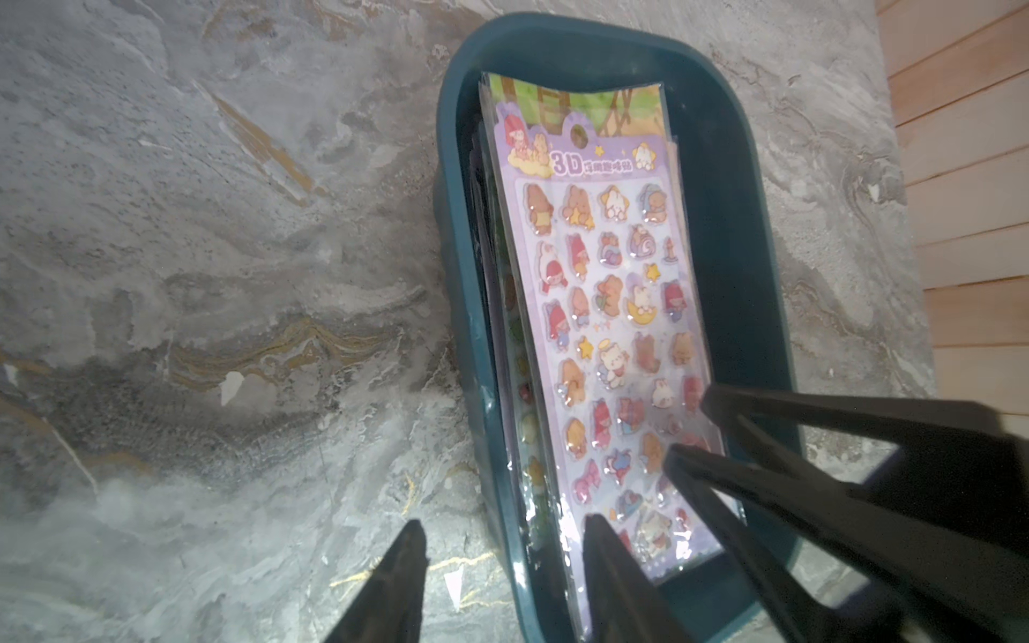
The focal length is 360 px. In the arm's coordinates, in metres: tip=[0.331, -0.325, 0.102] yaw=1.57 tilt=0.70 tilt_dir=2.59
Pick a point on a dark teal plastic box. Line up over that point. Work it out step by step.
Dark teal plastic box: pixel (569, 54)
Spot straight below the gripper: (434, 460)
Gap right in the image ≈ 0.037 m
Gap up in the image ≈ 0.158 m
Image right, in the arm's axes = (cos(yaw), sin(yaw)) = (cos(1.57), sin(1.57)) = (0.001, 1.000)
Image up, in the arm's axes = (-sin(yaw), cos(yaw)) = (-1.000, 0.001)
Move = gap right × image right + gap up × image up = 0.037 × (0.001, 1.000) + 0.158 × (-1.000, 0.001) = (-0.158, 0.037) m
Target = tip + move = (0.331, -0.325) + (-0.158, 0.037) = (0.173, -0.288) m
Length of the move = √((-0.158)² + 0.037²) = 0.162 m
Already lined up (within 0.02 m)? 0.162 ≥ 0.02, so no
